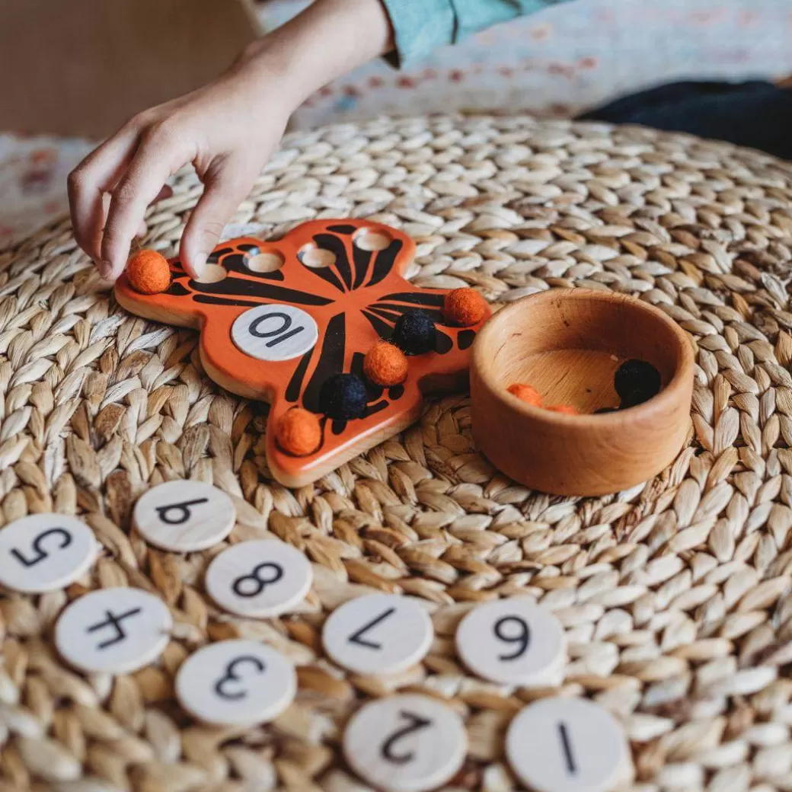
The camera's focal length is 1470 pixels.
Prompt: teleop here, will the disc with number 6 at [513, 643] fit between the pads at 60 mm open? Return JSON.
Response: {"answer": true}

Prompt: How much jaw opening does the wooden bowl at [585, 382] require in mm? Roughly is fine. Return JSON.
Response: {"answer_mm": 87}

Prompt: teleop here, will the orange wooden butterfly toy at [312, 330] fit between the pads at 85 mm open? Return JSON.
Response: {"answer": false}

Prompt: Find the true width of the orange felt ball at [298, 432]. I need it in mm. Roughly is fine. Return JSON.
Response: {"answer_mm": 19}

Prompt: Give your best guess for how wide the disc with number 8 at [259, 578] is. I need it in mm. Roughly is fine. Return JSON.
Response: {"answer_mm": 40}

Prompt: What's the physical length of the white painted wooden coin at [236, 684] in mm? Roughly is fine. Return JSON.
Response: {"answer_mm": 42}

